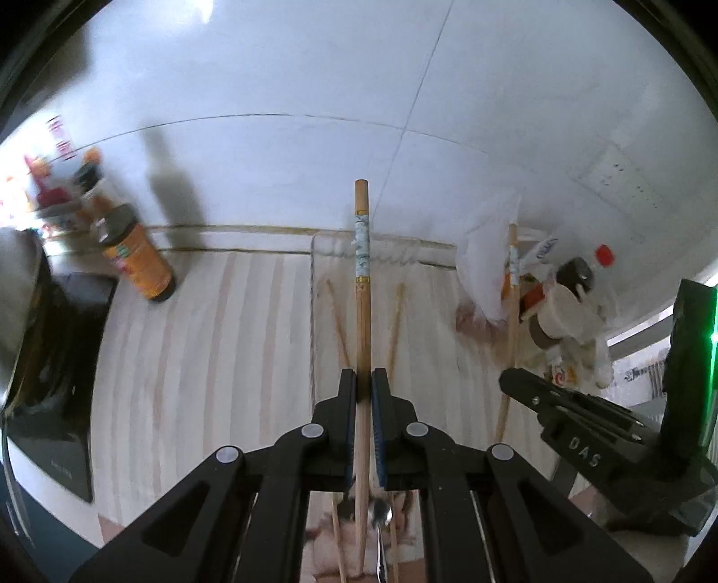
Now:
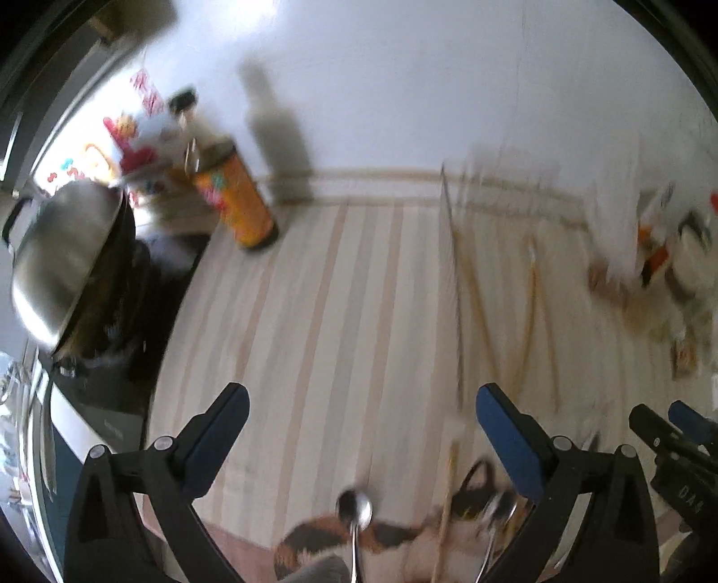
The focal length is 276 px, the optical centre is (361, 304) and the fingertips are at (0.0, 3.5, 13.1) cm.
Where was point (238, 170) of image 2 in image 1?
[139, 237]
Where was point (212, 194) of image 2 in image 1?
[117, 261]
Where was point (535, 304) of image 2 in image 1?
[397, 343]
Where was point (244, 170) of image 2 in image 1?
[143, 233]
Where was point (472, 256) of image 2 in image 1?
[343, 300]
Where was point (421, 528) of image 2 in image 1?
[318, 530]
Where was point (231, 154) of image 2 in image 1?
[131, 225]
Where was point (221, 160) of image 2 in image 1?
[123, 234]
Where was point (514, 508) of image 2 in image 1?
[389, 512]
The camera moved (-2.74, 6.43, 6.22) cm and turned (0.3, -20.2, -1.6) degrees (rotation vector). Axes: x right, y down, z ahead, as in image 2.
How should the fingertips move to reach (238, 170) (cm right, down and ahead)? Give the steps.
Match in image 1: (139, 237)
Lens distortion: too large to triangulate
Depth ≈ 25.9 cm
Right of the camera ≈ -13.6 cm
Down from the camera ≈ -14.9 cm
Offset = (right, down, depth) - fingertips = (-13.6, -14.9, 25.9) - (0.0, 3.5, 13.1) = (-13.6, -18.4, 12.8) cm
Between the fingers? no
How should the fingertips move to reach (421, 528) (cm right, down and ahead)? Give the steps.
Match in image 1: (318, 530)
Lens distortion: too large to triangulate
Depth ≈ 20.0 cm
Right of the camera ≈ 5.9 cm
Down from the camera ≈ 22.1 cm
Offset = (right, down, depth) - fingertips = (5.9, 22.1, 20.0) - (0.0, 3.5, 13.1) = (5.9, 18.6, 6.9) cm
Between the fingers? no
